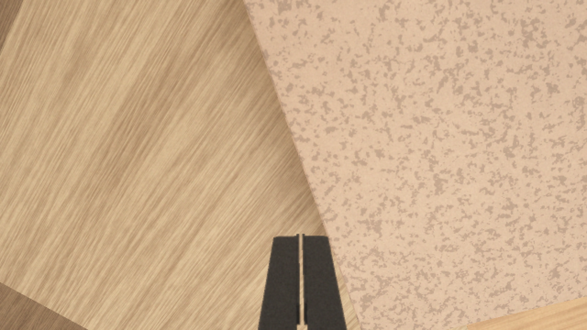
Of point [255, 164] and point [501, 144], the shallower in depth is point [501, 144].
Measured from the camera, the box at [439, 148] is 6.0in away.
For point [373, 12] versus point [557, 311], the deeper object is point [557, 311].
Point [492, 300] is at a depth of 7.0in.
Point [304, 147] lies at roughly 6.1in from the camera.
The distance from the camera to point [385, 120] is 5.9in.
